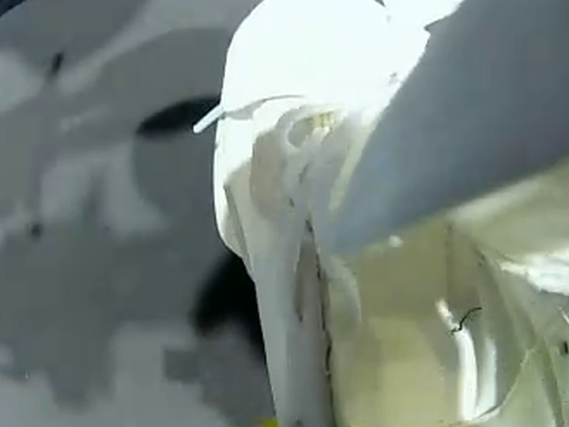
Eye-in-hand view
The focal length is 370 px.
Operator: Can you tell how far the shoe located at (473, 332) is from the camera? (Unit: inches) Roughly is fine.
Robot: Its depth is about 5 in.
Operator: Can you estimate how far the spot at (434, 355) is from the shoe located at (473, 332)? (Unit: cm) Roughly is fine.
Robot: 2 cm or so.
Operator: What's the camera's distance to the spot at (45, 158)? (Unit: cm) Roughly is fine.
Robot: Approximately 20 cm.
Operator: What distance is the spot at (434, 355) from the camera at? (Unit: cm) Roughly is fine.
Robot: Looks like 14 cm.
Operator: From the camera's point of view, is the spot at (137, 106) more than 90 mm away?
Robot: Yes.
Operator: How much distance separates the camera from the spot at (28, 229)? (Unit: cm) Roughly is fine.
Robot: About 19 cm from the camera.
